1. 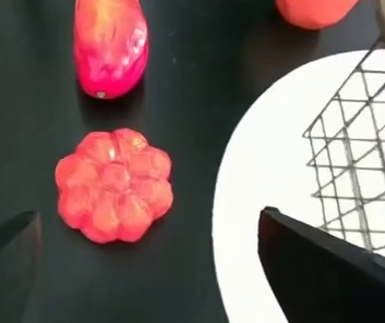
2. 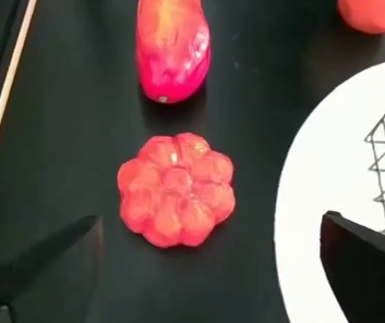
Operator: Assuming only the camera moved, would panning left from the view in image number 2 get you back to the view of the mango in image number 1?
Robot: no
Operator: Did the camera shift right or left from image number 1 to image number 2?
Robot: left
